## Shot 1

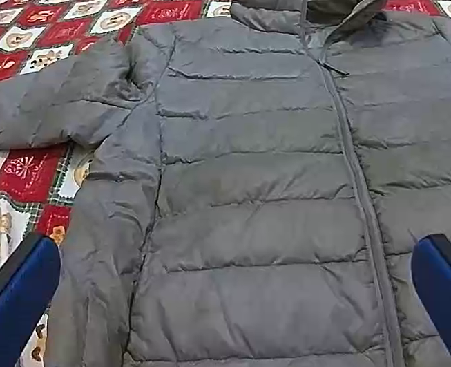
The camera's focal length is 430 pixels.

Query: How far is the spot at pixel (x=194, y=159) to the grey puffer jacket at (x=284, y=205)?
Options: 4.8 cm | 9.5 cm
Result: 9.5 cm
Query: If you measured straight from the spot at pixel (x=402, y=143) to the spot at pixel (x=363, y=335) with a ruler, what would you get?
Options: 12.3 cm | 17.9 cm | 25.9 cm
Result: 17.9 cm
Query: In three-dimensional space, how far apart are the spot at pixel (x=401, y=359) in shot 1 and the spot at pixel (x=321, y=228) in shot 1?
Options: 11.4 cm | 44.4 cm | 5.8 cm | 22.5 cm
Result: 11.4 cm
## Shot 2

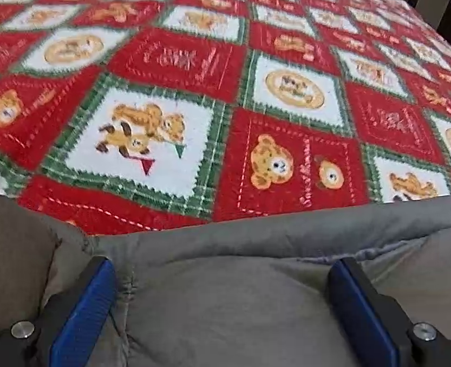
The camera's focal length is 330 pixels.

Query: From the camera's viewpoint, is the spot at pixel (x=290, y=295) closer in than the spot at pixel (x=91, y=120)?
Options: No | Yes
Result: Yes
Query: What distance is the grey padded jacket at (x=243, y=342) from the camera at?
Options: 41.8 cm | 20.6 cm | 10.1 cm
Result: 10.1 cm
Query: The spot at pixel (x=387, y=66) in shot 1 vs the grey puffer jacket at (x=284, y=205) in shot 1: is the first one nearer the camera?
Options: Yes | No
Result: No
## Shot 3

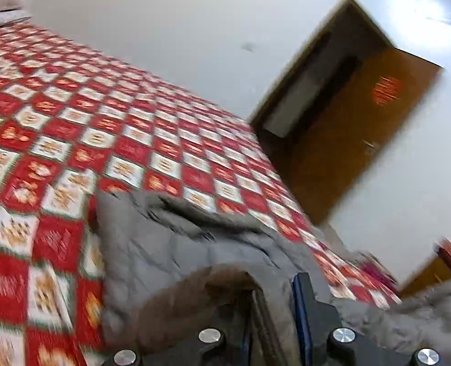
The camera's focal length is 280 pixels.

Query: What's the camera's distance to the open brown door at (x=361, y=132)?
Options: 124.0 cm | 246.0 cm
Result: 246.0 cm
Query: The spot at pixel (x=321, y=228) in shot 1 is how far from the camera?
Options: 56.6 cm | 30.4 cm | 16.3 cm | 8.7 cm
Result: 30.4 cm
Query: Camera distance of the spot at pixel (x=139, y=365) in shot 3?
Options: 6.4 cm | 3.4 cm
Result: 6.4 cm
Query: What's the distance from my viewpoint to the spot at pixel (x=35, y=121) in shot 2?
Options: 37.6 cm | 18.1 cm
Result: 18.1 cm
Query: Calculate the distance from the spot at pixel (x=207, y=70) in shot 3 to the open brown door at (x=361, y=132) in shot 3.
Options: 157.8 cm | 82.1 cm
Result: 157.8 cm
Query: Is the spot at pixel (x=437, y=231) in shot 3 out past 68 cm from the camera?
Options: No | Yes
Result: Yes
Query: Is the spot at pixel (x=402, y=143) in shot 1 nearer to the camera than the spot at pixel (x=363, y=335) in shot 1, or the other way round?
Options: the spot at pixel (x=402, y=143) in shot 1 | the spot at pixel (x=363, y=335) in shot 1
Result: the spot at pixel (x=363, y=335) in shot 1
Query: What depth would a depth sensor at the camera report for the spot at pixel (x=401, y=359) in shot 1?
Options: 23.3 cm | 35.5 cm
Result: 23.3 cm
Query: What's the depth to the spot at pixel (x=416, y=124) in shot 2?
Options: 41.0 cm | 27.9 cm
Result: 27.9 cm
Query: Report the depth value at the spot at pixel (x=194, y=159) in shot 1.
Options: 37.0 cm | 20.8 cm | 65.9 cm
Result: 37.0 cm
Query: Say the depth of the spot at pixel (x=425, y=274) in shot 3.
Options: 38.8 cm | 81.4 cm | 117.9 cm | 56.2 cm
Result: 117.9 cm
